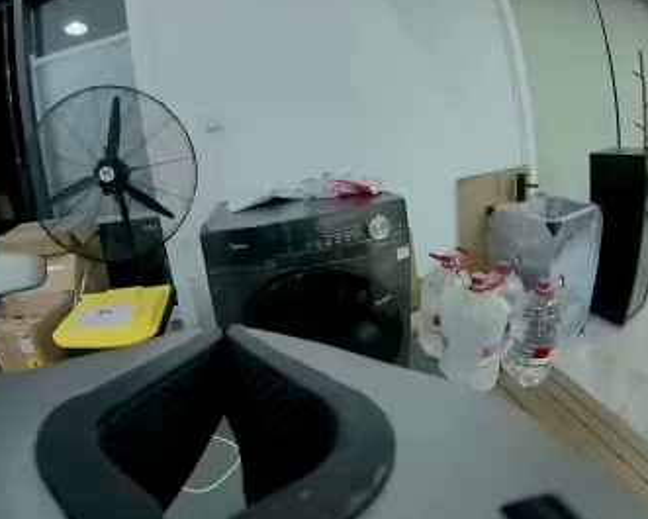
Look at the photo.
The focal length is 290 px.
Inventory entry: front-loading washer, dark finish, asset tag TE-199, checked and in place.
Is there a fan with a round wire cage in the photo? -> Yes, there is.
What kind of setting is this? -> An indoor room with pale walls
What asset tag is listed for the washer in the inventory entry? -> TE-199
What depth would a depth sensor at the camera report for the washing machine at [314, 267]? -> Approx. 864 millimeters
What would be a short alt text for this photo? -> Gripper facing a washing machine, fan and bottles
